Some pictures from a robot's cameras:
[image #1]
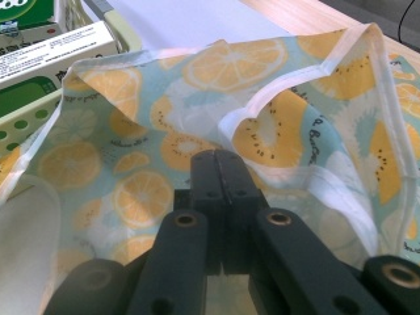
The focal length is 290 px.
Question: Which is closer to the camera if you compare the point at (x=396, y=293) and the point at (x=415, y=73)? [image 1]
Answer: point at (x=396, y=293)

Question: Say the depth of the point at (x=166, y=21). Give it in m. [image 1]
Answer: 0.355

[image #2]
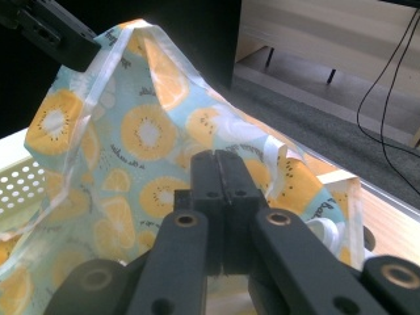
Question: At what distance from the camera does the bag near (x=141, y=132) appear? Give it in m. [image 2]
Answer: 0.175

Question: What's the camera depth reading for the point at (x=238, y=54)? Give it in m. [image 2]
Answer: 2.023

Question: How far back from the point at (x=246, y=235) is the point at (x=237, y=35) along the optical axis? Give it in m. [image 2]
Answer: 1.338

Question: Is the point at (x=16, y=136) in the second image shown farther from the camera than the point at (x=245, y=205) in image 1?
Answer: yes

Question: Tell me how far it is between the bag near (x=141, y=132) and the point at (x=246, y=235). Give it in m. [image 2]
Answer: 0.114

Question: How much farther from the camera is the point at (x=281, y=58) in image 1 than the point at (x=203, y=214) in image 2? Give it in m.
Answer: 0.076

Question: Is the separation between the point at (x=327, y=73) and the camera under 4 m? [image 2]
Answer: yes

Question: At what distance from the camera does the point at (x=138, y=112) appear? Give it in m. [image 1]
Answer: 0.150

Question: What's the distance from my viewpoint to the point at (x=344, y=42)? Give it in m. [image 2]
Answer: 1.397

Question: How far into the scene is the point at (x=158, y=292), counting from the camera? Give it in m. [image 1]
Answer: 0.049

